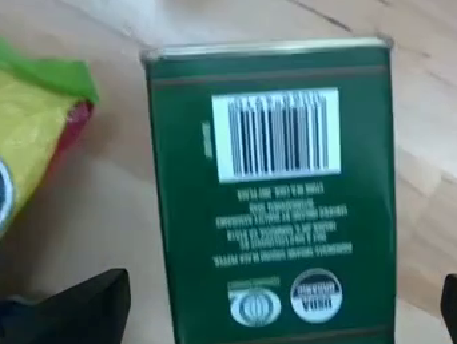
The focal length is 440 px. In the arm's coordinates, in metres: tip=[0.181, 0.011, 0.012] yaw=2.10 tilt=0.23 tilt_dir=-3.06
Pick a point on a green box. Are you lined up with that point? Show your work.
Green box: at (274, 208)
Where the gripper would land: (290, 289)
Offset right in the picture ≈ -0.004 m
Offset up in the picture ≈ 0.021 m
Picture right, in the arm's axes = (cos(yaw), sin(yaw)) = (cos(2.10), sin(2.10)) = (-0.505, 0.863)
Picture up, in the arm's axes = (-sin(yaw), cos(yaw)) = (-0.863, -0.505)
Move = offset right × picture right + offset up × picture up = -0.004 × (-0.505, 0.863) + 0.021 × (-0.863, -0.505) = (-0.016, -0.014) m
Goal = tip + move = (0.181, 0.011) + (-0.016, -0.014) = (0.165, -0.003) m
Distance to move = √((-0.016)² + (-0.014)²) = 0.021 m
Lined up (within 0.02 m)? 0.021 ≥ 0.02, so no
